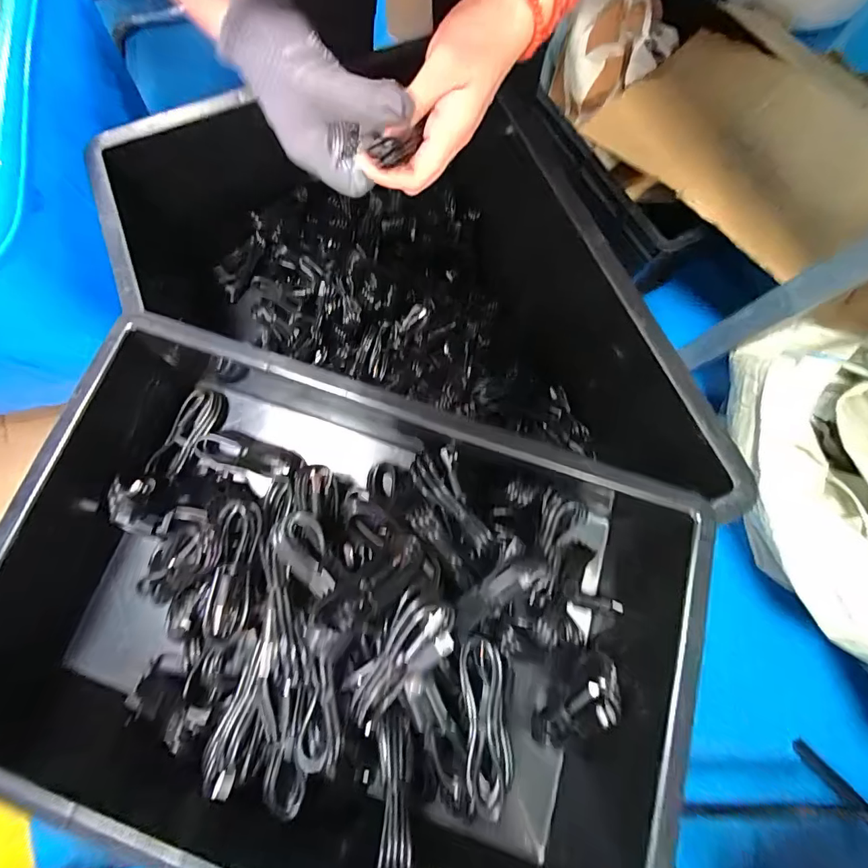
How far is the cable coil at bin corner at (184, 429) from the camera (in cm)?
34.3
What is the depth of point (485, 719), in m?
0.245
